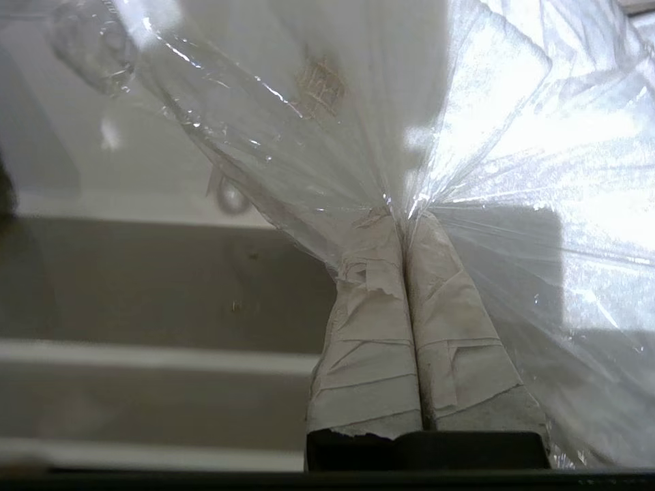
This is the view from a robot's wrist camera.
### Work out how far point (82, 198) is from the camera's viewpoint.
Approximately 14.6 inches.

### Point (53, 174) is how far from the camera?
14.2 inches.

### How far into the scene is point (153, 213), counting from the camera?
About 14.7 inches from the camera.

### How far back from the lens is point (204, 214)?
Approximately 14.5 inches.

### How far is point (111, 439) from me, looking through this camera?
Maybe 9.6 inches.

